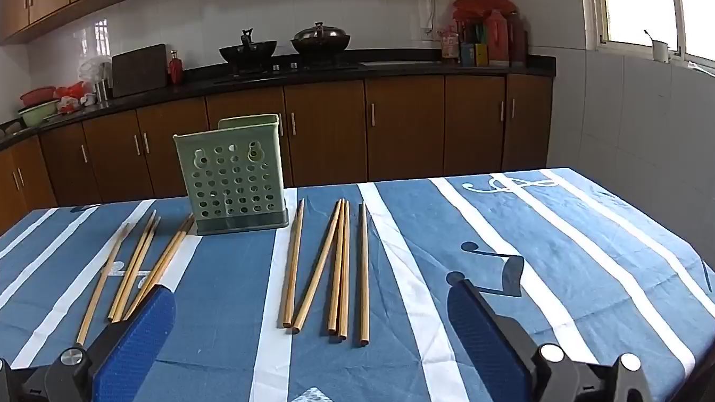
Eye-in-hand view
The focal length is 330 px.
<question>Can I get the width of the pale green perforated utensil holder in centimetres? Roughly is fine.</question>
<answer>13</answer>
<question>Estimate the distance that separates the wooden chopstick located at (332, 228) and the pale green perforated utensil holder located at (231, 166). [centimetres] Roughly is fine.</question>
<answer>15</answer>
